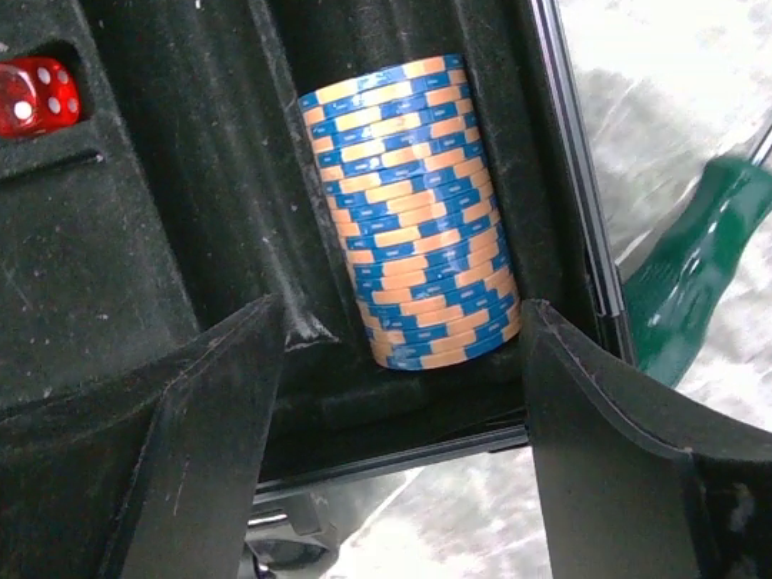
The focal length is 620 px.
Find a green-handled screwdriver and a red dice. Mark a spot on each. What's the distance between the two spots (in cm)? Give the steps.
Green-handled screwdriver: at (676, 285), depth ~ 16.0 cm
Red dice: at (25, 89), depth ~ 15.6 cm
Offset across the image ~ 17.4 cm
Depth offset = 16.0 - 15.6 = 0.4 cm
Distance = sqrt(offset across the image**2 + depth offset**2) = sqrt(17.4**2 + 0.4**2) = 17.4 cm
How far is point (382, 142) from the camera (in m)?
0.132
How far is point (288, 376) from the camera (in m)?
0.176
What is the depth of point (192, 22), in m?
0.162
